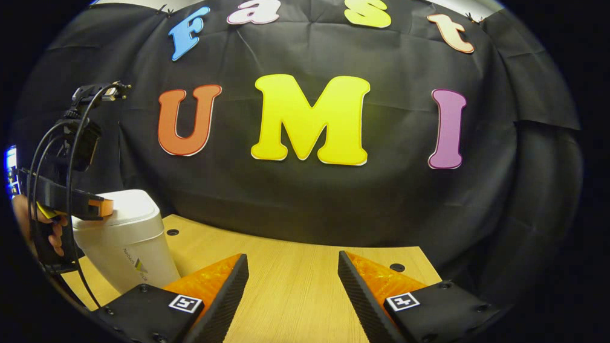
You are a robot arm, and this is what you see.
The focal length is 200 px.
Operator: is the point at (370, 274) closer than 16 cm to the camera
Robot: Yes
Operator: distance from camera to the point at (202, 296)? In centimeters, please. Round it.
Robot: 7 cm
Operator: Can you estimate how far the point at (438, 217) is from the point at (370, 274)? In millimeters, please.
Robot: 672 mm
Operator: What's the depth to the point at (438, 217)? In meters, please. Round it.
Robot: 0.58 m
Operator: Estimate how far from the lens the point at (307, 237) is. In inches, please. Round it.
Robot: 27 in
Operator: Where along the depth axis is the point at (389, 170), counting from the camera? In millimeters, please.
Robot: 559 mm
